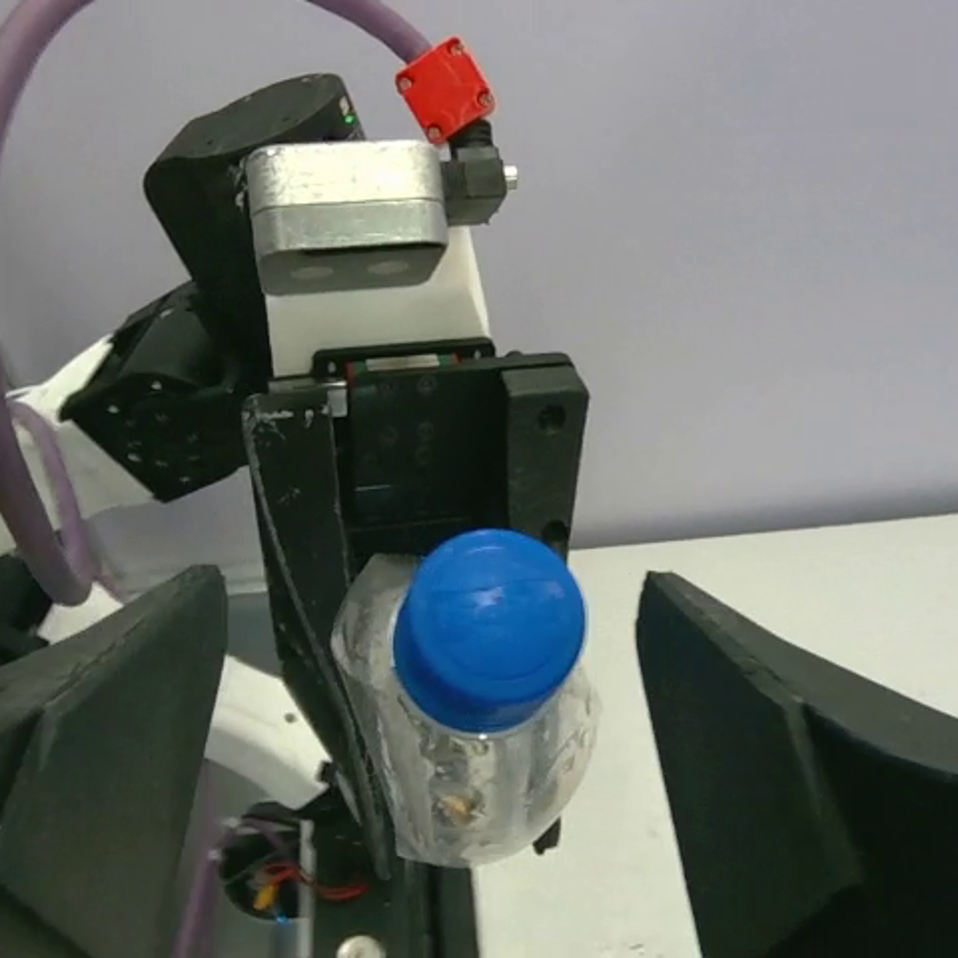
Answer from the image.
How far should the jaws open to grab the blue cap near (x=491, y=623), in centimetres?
2.8 centimetres
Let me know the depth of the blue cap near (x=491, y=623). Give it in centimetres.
Maybe 13.3 centimetres.
